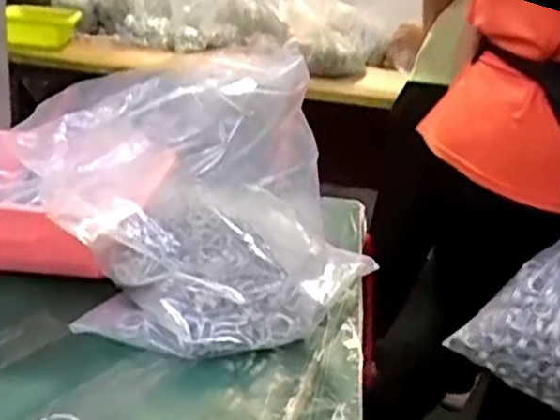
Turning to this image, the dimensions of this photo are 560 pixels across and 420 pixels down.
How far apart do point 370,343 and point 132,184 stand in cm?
119.3

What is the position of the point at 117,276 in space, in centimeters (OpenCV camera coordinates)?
(-13.6, 5.5, 59.4)

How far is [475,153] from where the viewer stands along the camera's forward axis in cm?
92.6

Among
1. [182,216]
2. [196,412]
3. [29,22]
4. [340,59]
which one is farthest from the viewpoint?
[29,22]

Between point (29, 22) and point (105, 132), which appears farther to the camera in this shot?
point (29, 22)

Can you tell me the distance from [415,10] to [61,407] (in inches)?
37.33

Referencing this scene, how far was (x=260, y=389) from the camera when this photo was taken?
522mm

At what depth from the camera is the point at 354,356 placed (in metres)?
0.563

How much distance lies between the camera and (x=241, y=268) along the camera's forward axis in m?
0.592

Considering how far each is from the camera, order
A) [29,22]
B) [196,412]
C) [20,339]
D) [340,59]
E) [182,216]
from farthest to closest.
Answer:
[29,22]
[340,59]
[182,216]
[20,339]
[196,412]

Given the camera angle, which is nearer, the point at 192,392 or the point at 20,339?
the point at 192,392

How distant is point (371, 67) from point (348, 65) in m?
0.194

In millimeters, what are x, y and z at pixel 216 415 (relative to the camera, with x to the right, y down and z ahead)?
(-43, 141, 483)

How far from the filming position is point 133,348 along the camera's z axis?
1.836ft

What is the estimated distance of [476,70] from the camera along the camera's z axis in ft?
2.955

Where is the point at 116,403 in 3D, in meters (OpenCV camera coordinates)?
(-0.112, 0.133, 0.490)

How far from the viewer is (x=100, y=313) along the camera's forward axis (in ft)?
1.946

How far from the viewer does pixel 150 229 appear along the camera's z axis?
541mm

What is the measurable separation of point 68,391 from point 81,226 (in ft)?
0.402

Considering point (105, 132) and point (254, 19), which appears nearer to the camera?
point (105, 132)

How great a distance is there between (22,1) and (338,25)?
81.0 cm

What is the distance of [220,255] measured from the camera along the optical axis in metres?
0.591

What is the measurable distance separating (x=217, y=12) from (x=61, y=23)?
371 mm
